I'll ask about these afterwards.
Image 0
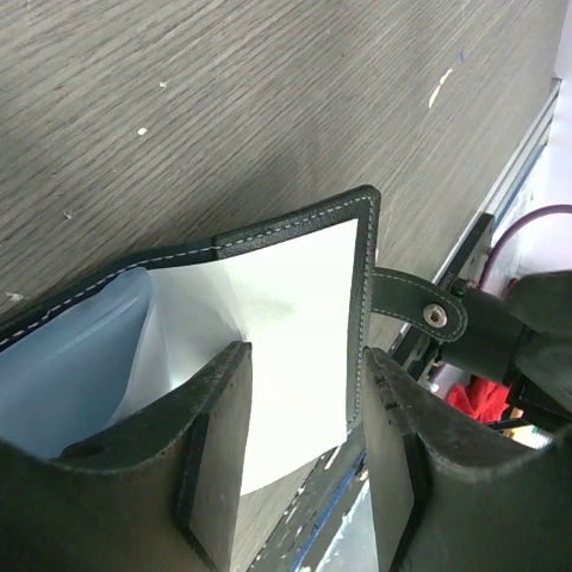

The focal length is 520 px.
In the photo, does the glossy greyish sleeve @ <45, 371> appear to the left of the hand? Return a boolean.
True

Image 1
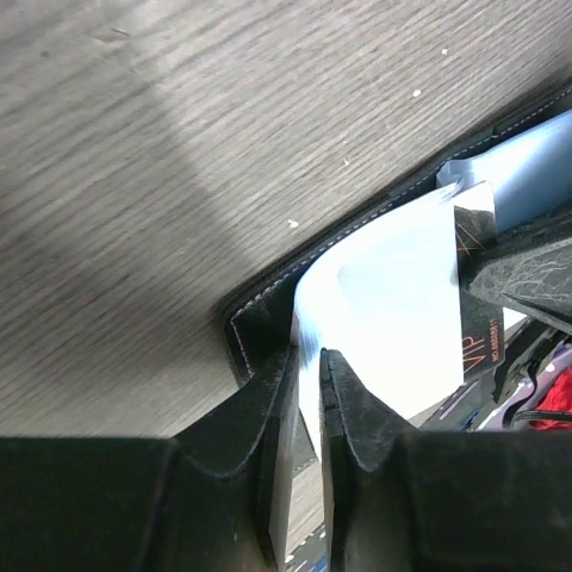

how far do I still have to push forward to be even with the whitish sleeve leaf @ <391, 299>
Roughly 2.0 centimetres.

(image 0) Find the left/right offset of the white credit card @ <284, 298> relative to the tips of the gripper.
Left by 0.6 centimetres.

